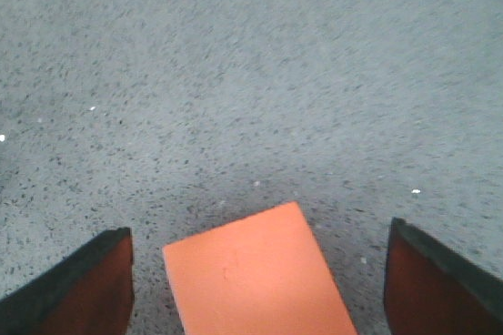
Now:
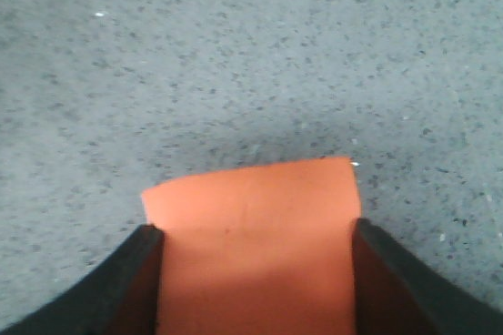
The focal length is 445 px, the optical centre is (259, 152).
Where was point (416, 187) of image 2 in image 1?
[342, 224]
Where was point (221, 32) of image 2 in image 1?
[189, 117]
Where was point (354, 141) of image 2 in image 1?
[295, 193]
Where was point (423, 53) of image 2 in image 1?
[339, 125]
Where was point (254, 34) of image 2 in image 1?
[214, 117]
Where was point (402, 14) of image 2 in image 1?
[322, 97]
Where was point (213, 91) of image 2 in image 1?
[186, 162]
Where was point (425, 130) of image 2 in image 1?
[345, 181]
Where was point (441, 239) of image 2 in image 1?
[363, 262]
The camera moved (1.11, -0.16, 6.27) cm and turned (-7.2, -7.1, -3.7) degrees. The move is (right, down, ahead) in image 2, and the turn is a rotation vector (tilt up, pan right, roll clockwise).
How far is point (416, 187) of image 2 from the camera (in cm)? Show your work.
In image 1: (342, 224)
Lens distortion: small
Corrected for the turn = (342, 224) rotated by (7.2, 7.1, 3.7) degrees = (396, 176)
Disparity in x = 396 - 416 = -20 px
Pixels from centre = 396 - 259 = 137 px
Depth = (focal length * move right - pixels from centre * move ahead) / disparity = (445 * 1.11 - 137 * 6.27) / (-20) = (493.95 - 858.99) / (-20) = -365.04 / (-20) = 18.3 cm
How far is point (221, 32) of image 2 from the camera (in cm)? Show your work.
In image 1: (189, 117)
Lens distortion: small
Corrected for the turn = (189, 117) rotated by (7.2, 7.1, 3.7) degrees = (248, 58)
Disparity in x = 248 - 221 = 27 px
Pixels from centre = 248 - 259 = -11 px
Depth = (focal length * move right - pixels from centre * move ahead) / disparity = (445 * 1.11 - (-11) * 6.27) / 27 = (493.95 - (-68.97)) / 27 = 562.92 / 27 = 20.8 cm
